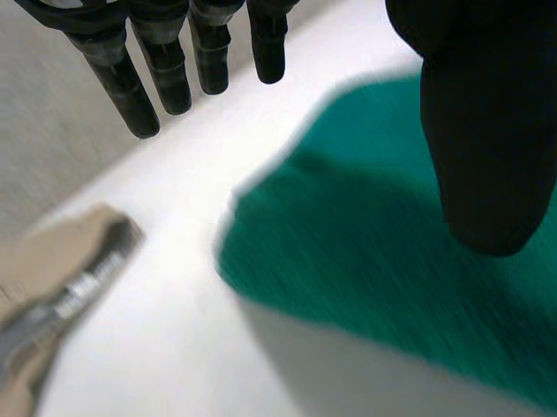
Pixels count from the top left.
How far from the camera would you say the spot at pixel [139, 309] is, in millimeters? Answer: 266
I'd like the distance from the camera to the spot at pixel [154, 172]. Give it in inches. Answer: 19.2
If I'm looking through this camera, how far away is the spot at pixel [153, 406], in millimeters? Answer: 194
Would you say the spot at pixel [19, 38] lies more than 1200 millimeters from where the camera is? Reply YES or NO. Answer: NO
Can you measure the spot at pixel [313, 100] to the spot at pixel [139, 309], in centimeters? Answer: 27.8
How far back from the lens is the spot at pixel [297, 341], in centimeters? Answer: 17.7
